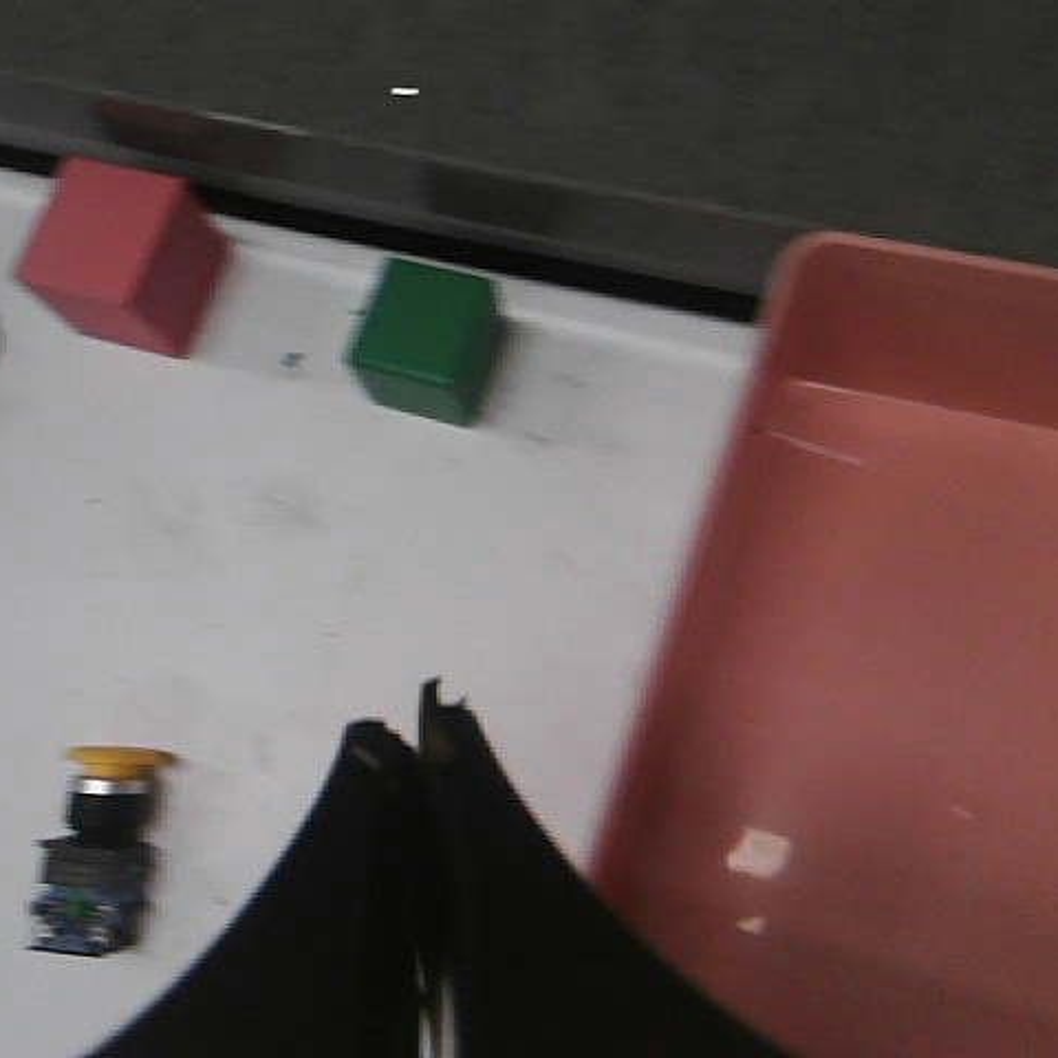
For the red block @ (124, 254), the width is 0.079m.
